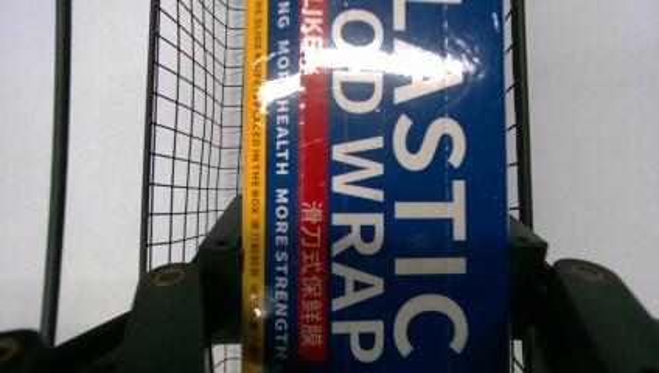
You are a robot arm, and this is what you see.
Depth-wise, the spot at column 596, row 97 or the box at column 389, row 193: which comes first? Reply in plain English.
The box at column 389, row 193, it seems.
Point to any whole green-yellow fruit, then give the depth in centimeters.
I can't find the whole green-yellow fruit in this picture.
